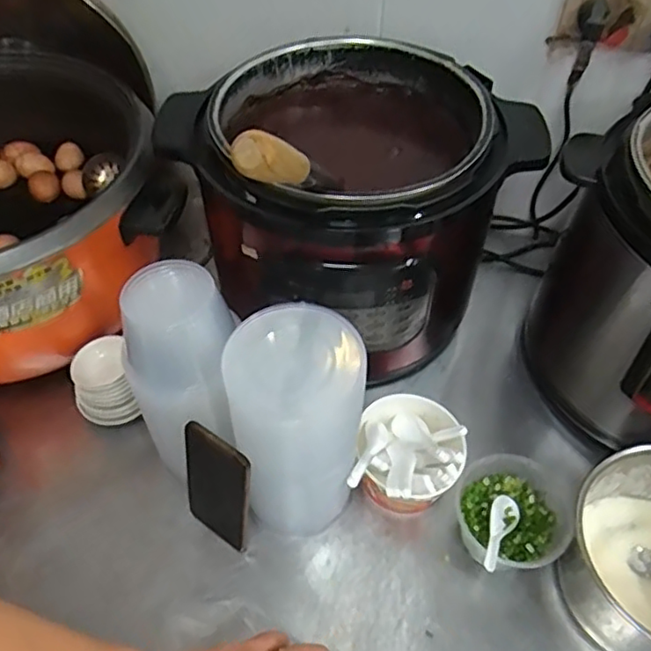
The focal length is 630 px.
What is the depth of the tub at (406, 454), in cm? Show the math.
Endpoints: (357, 453), (467, 453)
True span ≈ 11.9 cm
Span in the image = 467 - 357 = 110 px
Depth = focal length * true span / span in the image = 630 * 11.9 / 110 = 68.2 cm
